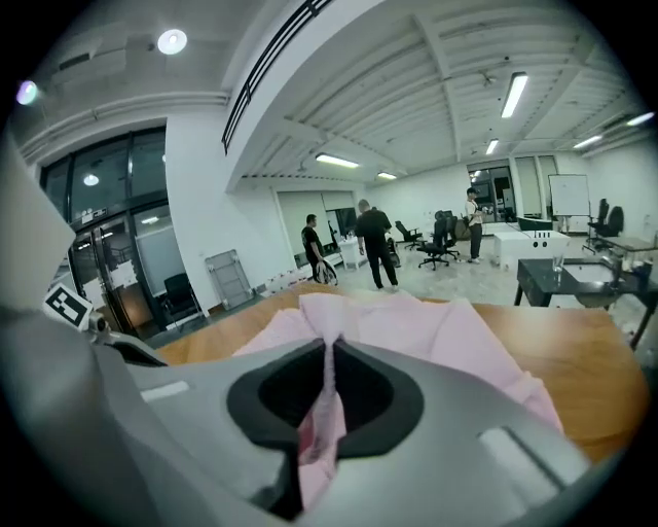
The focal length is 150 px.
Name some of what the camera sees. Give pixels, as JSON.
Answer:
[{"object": "whiteboard", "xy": [569, 194]}]

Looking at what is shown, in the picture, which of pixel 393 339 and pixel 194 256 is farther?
pixel 194 256

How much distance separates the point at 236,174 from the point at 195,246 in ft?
5.214

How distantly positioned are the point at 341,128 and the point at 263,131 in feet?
4.365

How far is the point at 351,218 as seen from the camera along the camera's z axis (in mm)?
5976

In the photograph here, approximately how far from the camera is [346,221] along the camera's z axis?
5.799 metres

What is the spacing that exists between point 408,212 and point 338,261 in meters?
3.221

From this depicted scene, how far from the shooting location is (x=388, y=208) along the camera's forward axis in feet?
18.784

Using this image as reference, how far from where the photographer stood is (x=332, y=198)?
17.292 ft

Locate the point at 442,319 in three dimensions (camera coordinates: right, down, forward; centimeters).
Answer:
(21.1, 10.5, 24.5)

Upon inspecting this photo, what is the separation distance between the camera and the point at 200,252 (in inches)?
99.10

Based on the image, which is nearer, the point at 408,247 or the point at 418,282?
the point at 418,282

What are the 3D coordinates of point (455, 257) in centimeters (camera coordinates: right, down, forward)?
(294.3, -14.5, 304.8)

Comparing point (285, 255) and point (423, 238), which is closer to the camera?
point (285, 255)

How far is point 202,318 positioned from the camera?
246.3 cm

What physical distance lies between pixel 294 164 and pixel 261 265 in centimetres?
243.0

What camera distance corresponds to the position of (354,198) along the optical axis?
5.931m

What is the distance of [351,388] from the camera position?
8.7cm
